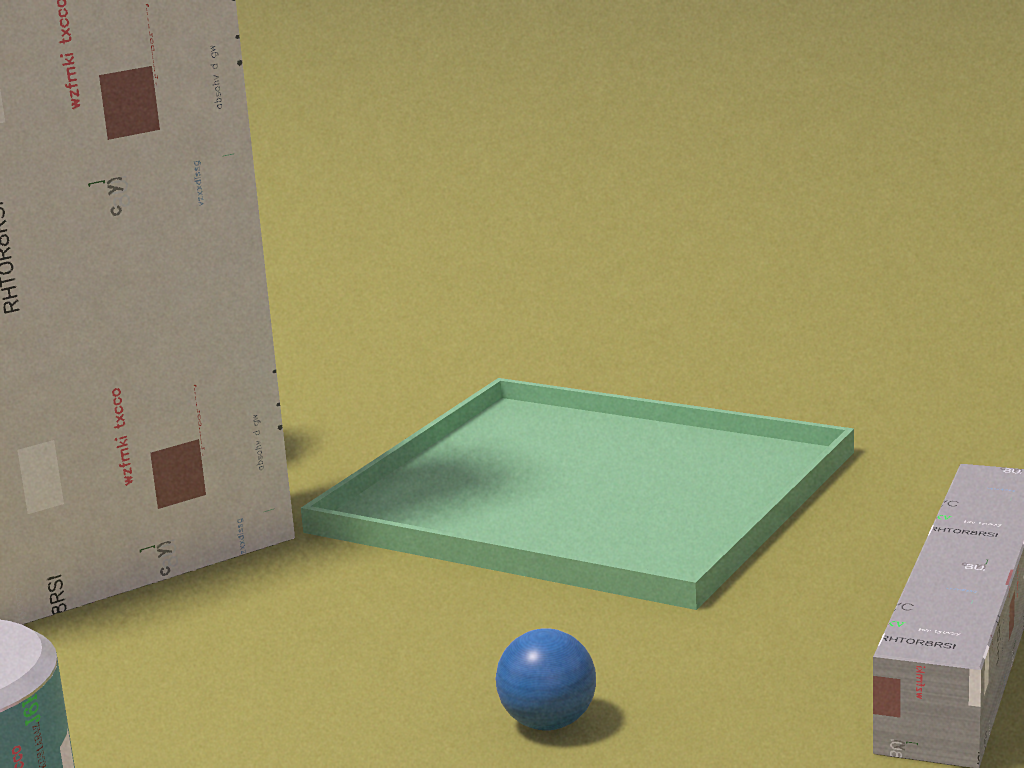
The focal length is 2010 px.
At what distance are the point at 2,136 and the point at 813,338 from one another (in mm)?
541

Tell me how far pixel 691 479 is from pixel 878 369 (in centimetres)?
19.1

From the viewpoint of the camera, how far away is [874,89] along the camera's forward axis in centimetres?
182.1

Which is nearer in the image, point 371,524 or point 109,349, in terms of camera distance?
point 109,349

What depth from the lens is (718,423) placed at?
1.072 m

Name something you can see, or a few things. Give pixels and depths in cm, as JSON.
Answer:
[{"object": "tray", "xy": [586, 489], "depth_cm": 101.0}]

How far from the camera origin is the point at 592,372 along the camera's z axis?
3.861 feet

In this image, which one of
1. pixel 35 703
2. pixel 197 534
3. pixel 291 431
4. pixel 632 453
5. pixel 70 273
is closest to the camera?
pixel 35 703

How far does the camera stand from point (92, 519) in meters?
0.919

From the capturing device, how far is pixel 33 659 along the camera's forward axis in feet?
2.030

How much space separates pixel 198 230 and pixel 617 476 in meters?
0.254

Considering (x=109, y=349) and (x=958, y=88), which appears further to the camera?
(x=958, y=88)

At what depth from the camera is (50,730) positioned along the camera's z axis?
618 mm

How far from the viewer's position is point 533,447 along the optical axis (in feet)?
3.500

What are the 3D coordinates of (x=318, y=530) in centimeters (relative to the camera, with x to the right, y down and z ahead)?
(-9.5, 7.2, 98.4)

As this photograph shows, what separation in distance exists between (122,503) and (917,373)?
1.534 ft

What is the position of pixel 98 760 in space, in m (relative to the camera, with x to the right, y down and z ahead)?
(-0.164, 0.149, 0.798)

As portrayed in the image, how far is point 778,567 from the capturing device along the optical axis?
0.921 m
